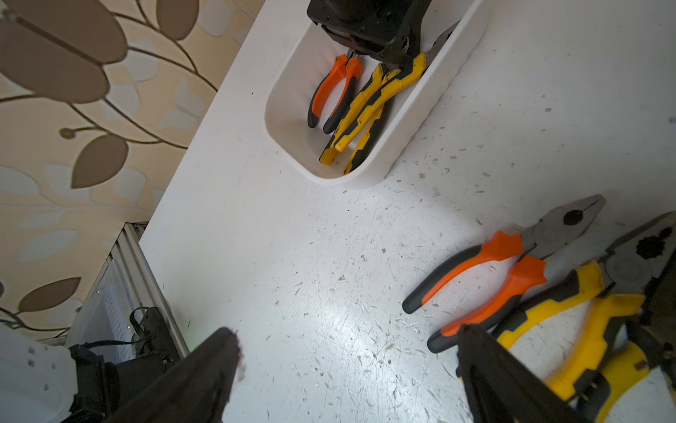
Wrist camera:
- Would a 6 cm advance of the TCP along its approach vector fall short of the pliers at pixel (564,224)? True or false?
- true
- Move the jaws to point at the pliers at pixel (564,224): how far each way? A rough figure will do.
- Go 16 cm right and 0 cm up.
